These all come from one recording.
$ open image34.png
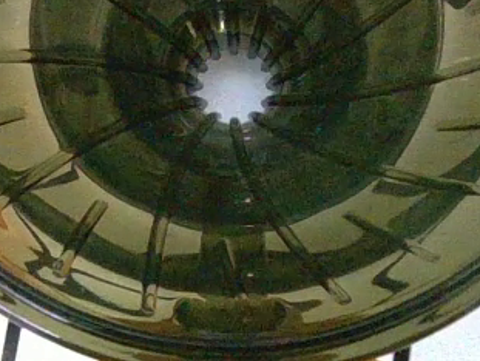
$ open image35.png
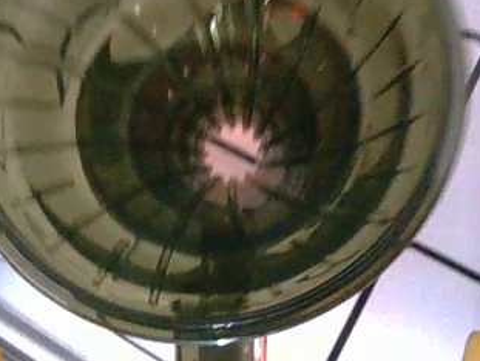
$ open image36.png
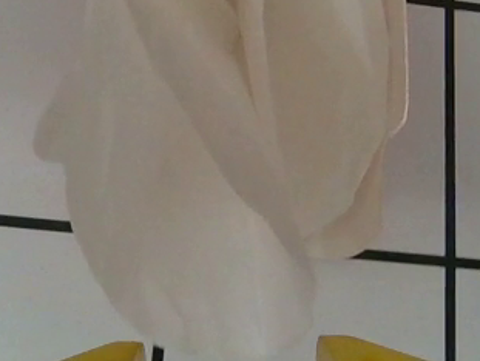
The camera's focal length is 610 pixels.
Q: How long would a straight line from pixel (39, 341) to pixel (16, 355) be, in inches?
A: 0.3
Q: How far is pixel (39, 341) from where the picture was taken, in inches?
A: 7.9
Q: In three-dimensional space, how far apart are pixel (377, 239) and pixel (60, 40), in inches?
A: 5.3
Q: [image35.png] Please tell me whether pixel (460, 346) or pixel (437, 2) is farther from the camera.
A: pixel (460, 346)
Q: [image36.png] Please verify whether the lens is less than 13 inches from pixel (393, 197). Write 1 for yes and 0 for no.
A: 1
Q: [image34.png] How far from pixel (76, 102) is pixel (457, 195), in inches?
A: 2.9
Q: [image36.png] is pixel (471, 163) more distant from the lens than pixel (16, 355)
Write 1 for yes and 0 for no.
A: 1
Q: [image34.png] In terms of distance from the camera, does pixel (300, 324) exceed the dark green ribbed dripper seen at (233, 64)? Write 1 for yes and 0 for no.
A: 0
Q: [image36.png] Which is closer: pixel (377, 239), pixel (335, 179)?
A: pixel (335, 179)
